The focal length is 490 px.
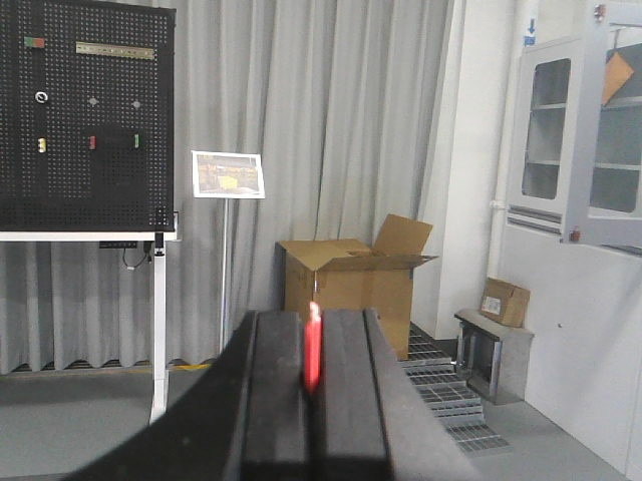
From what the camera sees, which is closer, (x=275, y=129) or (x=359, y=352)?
(x=359, y=352)

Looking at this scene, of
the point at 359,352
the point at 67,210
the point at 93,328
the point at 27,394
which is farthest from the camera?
the point at 93,328

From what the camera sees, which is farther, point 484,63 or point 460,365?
point 484,63

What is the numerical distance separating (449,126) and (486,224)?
1.967ft

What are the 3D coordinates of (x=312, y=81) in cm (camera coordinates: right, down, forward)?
(2.1, -72.2, 258.9)

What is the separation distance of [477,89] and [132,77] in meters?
1.837

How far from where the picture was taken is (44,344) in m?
2.391

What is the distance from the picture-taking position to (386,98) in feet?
8.685

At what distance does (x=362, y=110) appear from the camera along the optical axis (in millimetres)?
2663

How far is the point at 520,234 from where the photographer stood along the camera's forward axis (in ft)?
8.253

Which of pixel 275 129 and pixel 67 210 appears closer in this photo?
pixel 67 210

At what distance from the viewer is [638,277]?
187.3cm

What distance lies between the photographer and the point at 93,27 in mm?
1667

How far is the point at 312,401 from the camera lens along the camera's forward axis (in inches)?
3.25

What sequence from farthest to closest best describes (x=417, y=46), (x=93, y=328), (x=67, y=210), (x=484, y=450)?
(x=417, y=46) → (x=93, y=328) → (x=484, y=450) → (x=67, y=210)

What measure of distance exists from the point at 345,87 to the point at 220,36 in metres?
0.690

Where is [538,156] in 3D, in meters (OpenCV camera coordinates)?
(1.118, -0.308, 2.428)

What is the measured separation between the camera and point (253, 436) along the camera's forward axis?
0.074 meters

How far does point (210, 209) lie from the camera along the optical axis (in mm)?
2497

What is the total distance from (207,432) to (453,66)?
2859 millimetres

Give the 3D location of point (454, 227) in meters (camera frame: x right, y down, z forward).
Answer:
(0.825, 0.046, 2.798)

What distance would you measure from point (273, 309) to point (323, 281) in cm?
54.2

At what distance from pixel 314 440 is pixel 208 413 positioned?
0.66 inches
